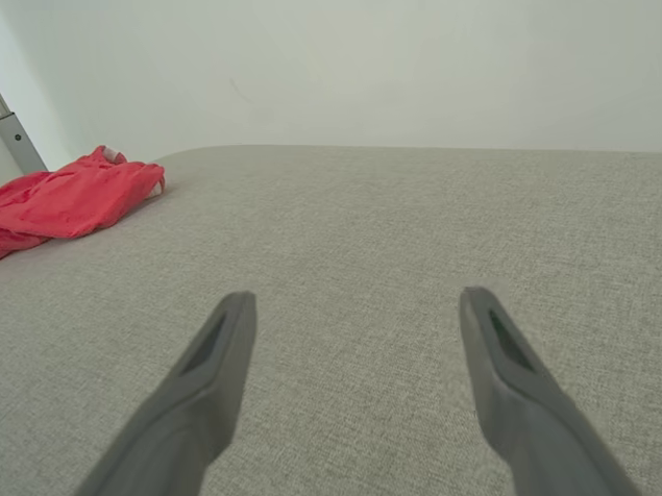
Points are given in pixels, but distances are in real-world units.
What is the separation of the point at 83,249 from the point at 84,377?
0.166 meters

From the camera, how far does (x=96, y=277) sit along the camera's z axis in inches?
13.70

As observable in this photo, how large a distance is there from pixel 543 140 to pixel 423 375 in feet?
1.369

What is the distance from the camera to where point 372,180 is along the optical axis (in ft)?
1.186

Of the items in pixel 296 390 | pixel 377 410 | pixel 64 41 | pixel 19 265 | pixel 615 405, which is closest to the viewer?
pixel 615 405

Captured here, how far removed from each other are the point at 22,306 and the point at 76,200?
116 mm

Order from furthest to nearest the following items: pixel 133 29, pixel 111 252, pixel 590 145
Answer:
pixel 133 29 → pixel 590 145 → pixel 111 252

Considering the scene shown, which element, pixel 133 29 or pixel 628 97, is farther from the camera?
pixel 133 29

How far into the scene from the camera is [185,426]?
7.6 cm

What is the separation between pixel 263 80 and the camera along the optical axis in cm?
71.8

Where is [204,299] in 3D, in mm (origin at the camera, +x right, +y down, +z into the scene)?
(-67, 28, 281)

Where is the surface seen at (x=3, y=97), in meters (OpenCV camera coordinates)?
(-0.619, -0.285, 1.045)

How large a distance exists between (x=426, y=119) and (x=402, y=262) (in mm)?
380

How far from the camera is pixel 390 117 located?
24.57 inches

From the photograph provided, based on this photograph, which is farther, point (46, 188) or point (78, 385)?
point (46, 188)

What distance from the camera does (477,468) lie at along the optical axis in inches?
5.95

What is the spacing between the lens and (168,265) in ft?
1.084

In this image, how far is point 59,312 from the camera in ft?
1.062

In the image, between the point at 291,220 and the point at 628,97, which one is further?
the point at 628,97

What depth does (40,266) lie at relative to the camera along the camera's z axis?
0.404 meters

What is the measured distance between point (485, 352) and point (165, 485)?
0.181 ft

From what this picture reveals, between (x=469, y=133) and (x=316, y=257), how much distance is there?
35.8 centimetres

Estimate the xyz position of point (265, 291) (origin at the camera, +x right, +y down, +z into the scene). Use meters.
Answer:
(-0.033, 0.022, 0.270)
